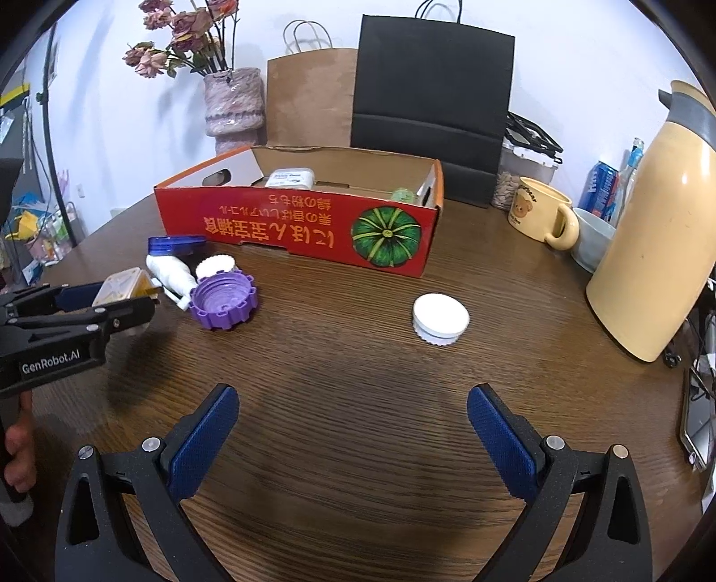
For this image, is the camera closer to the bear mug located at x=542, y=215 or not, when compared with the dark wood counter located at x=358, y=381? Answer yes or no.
No
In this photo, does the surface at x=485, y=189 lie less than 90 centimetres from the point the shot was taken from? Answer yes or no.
Yes
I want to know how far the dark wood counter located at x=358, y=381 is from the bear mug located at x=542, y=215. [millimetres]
Around 354 millimetres
